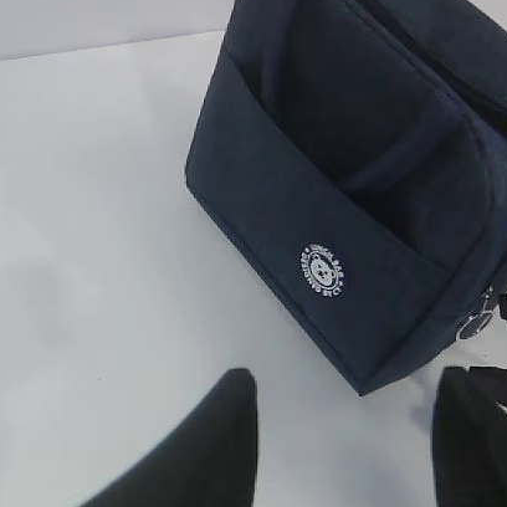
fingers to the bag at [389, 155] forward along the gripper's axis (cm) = 19.7
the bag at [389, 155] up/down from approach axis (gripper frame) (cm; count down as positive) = -0.8
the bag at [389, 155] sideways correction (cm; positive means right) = +2.3
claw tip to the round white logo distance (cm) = 24.5
